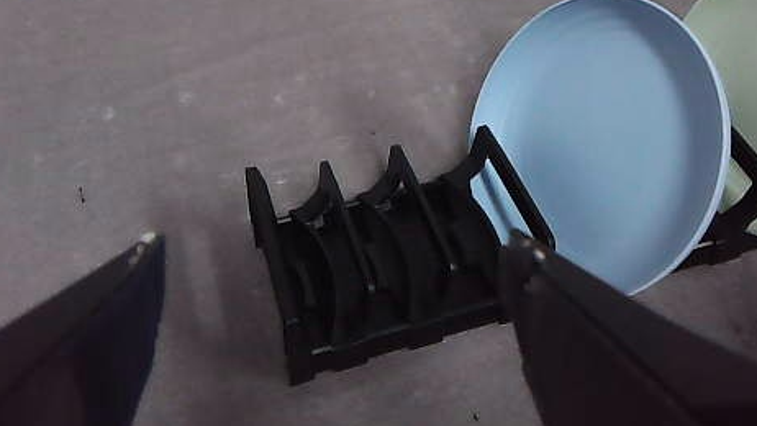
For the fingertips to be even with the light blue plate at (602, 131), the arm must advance 0.342 m.
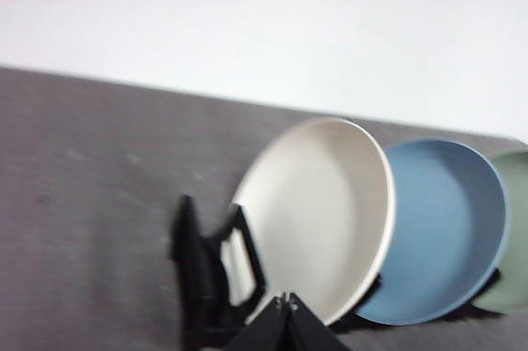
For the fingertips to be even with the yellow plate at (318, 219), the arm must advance 0.260 m.
